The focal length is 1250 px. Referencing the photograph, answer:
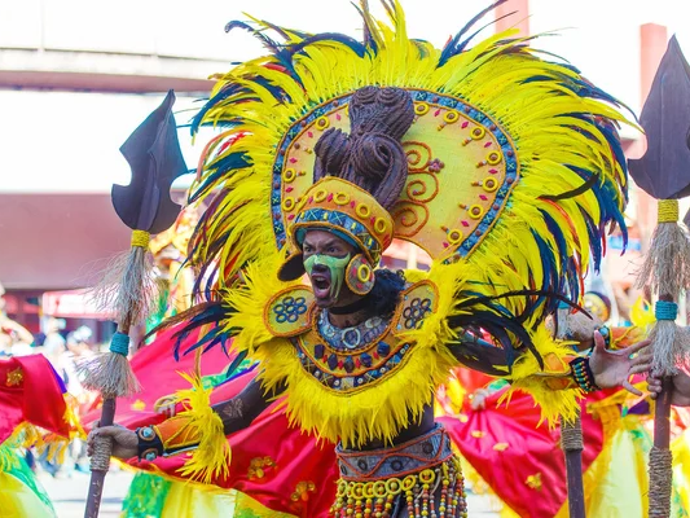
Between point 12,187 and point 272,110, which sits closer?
point 272,110

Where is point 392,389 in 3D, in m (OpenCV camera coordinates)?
(0.15, 0.42, 4.02)

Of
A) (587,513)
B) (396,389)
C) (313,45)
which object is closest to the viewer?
(396,389)

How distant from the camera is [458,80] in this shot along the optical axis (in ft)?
14.6

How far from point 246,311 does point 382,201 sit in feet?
2.13

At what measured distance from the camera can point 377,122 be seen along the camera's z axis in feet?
14.2

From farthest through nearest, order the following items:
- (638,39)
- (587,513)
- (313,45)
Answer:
(638,39) > (587,513) > (313,45)

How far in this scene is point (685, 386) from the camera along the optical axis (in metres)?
3.93

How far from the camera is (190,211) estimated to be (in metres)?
8.75

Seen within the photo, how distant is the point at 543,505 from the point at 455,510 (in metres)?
2.05

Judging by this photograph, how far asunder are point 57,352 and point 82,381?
34.3 ft

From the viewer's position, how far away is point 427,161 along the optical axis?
4351 mm

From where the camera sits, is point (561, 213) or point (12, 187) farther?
point (12, 187)

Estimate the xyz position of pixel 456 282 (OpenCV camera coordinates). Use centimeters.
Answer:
(36, 8, 403)

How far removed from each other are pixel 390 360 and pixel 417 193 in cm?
62

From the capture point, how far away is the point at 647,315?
19.1 ft

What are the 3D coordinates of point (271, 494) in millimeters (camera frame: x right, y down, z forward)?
(-329, 1046, 5583)

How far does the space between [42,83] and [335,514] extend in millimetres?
16424

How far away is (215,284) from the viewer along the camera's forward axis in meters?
4.77

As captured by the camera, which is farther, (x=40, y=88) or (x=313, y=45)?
(x=40, y=88)

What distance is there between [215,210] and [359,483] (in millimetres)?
1220

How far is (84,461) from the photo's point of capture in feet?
45.7

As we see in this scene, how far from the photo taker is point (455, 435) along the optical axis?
612 centimetres
